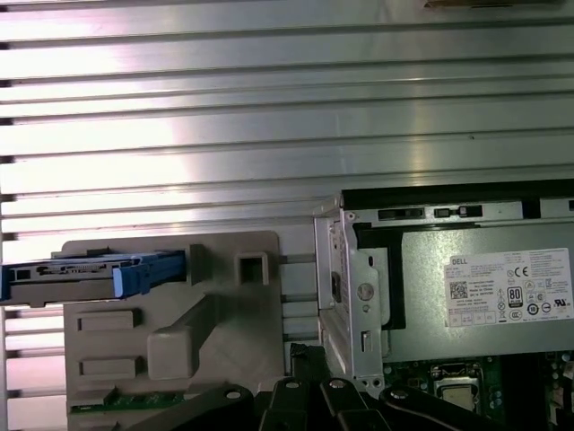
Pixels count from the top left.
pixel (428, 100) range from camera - 14.8 inches
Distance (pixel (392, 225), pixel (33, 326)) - 14.6 inches
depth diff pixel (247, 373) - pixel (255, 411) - 9.9 inches
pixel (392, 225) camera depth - 7.9 inches
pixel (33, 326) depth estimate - 14.1 inches
